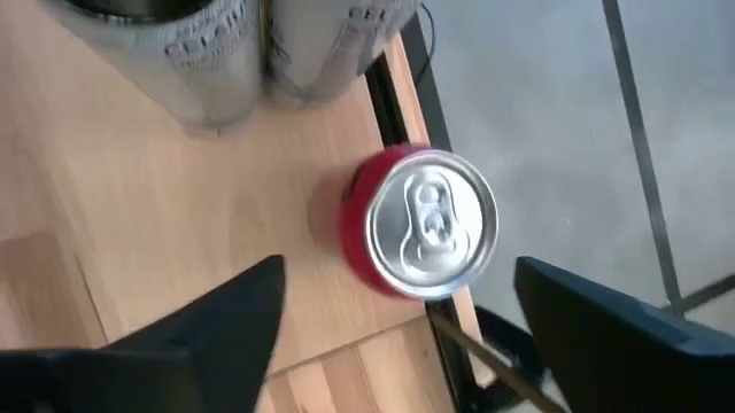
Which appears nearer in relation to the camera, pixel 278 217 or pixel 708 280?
pixel 278 217

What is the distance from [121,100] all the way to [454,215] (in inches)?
8.19

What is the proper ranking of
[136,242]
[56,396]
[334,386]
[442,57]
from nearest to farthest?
[56,396]
[136,242]
[334,386]
[442,57]

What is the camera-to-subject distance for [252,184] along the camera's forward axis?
24.0 cm

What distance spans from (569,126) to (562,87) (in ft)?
0.466

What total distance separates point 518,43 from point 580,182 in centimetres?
55.1

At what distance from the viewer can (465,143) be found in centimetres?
123.1

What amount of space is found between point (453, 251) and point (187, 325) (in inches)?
4.06

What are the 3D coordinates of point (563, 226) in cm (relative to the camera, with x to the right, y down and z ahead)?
(67.8, 7.3, 134.4)

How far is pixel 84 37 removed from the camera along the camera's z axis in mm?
88

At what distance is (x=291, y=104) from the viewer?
0.765 ft

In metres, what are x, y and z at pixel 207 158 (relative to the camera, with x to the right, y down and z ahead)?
(-0.106, -0.030, 0.232)

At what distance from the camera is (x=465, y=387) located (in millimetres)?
311

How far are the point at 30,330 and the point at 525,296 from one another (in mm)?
312

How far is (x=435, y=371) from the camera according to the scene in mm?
322

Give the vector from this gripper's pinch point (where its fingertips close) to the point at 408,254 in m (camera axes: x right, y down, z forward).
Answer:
(0.001, -0.001, 0.027)

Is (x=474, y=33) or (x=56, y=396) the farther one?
(x=474, y=33)

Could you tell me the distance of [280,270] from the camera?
0.326 ft

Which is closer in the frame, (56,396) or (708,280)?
(56,396)

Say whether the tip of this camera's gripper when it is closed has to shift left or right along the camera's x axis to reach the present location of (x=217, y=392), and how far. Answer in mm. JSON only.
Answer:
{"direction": "left", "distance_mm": 39}

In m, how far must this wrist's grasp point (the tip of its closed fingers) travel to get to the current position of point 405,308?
0.169

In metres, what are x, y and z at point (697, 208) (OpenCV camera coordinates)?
(1.330, 0.007, 1.525)

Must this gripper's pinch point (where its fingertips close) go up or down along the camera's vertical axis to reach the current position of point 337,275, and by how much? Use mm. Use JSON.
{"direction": "down", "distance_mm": 29}

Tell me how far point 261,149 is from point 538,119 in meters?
1.274

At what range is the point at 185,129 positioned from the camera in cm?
22.9

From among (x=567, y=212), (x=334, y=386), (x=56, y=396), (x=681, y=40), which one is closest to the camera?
(x=56, y=396)

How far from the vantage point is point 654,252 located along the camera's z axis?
146.4cm
